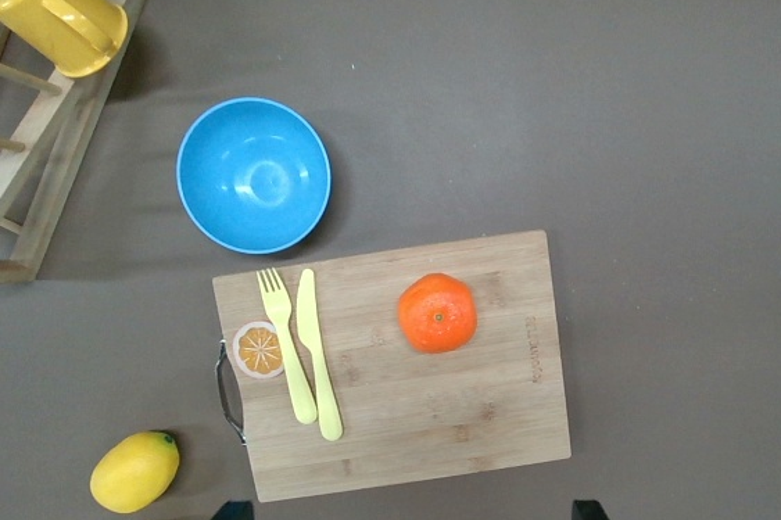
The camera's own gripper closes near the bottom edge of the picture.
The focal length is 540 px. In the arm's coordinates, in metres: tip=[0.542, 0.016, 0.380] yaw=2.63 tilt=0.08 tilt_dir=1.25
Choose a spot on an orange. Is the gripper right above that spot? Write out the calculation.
Orange: at (436, 309)
Going straight down, the gripper lands at: (430, 320)
Error right in the picture ≈ 0.005 m
Error up in the picture ≈ 0.009 m
Picture right, in the arm's axes = (cos(yaw), sin(yaw)) = (cos(2.63), sin(2.63)) = (-0.872, 0.490)
Picture up, in the arm's axes = (-sin(yaw), cos(yaw)) = (-0.490, -0.872)
Move = error right * picture right + error up * picture up = 0.005 * (-0.872, 0.490) + 0.009 * (-0.490, -0.872) = (-0.009, -0.005) m
Target = tip + move = (0.542, 0.016) + (-0.009, -0.005) = (0.533, 0.011) m
Length of the move = sqrt((-0.009)^2 + (-0.005)^2) = 0.010 m
Lined up (within 0.02 m)? 0.010 < 0.02, so yes
